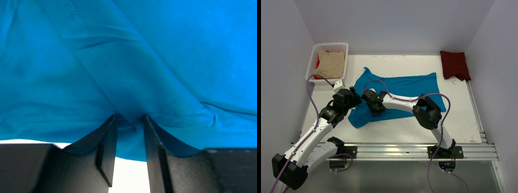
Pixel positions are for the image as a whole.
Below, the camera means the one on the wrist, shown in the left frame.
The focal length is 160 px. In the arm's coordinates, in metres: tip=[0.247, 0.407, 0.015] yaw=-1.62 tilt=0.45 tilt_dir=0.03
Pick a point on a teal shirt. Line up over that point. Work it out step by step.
Teal shirt: at (129, 120)
Going straight down, the gripper lands at: (130, 118)
Offset right in the image ≈ -0.001 m
Offset up in the image ≈ -0.001 m
Image right, in the arm's axes = (cos(yaw), sin(yaw)) = (cos(-1.62), sin(-1.62)) = (-0.049, -0.999)
Image up, in the arm's axes = (-sin(yaw), cos(yaw)) = (0.999, -0.049)
Move = offset right × image right + offset up × image up = -0.001 × (-0.049, -0.999) + (-0.001) × (0.999, -0.049) = (-0.001, 0.001) m
Goal = tip + move = (0.247, 0.407) + (-0.001, 0.001) = (0.246, 0.408) m
Length of the move = √((-0.001)² + 0.001²) = 0.001 m
Lined up before the move (within 0.02 m)? 0.001 < 0.02, so yes
